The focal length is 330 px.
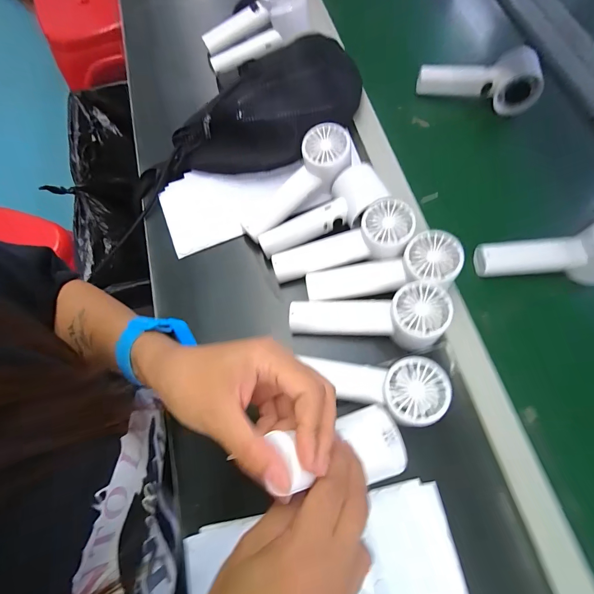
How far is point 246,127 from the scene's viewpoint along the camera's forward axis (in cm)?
41.0

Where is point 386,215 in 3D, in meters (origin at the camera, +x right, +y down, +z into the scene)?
(0.092, -0.085, 0.341)

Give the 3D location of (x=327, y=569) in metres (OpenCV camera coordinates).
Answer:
(0.015, 0.135, 0.162)

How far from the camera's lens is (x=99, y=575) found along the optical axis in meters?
0.19

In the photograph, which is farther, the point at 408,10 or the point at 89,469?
the point at 408,10

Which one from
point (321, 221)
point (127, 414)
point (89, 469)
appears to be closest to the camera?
point (89, 469)

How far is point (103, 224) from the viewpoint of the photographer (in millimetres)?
580

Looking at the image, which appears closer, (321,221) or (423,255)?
(423,255)

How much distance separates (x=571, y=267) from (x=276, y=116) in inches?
14.90

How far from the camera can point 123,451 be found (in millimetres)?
215

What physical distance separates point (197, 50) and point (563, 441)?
837mm

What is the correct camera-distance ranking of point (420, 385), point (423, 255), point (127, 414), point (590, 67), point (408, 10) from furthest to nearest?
point (408, 10), point (590, 67), point (423, 255), point (420, 385), point (127, 414)

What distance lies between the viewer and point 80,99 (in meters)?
0.70

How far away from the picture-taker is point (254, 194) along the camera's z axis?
412 millimetres

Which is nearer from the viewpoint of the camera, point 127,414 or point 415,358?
point 127,414

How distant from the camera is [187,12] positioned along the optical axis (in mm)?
599

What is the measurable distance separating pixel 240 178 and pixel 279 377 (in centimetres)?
31.5

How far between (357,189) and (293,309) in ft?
0.54

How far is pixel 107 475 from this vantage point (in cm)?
20.1

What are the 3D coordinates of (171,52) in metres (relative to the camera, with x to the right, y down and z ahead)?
(-0.236, -0.461, 0.619)

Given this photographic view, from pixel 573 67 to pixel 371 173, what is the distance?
1.486ft

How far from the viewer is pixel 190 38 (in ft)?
2.01

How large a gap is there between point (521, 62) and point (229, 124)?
0.38 meters
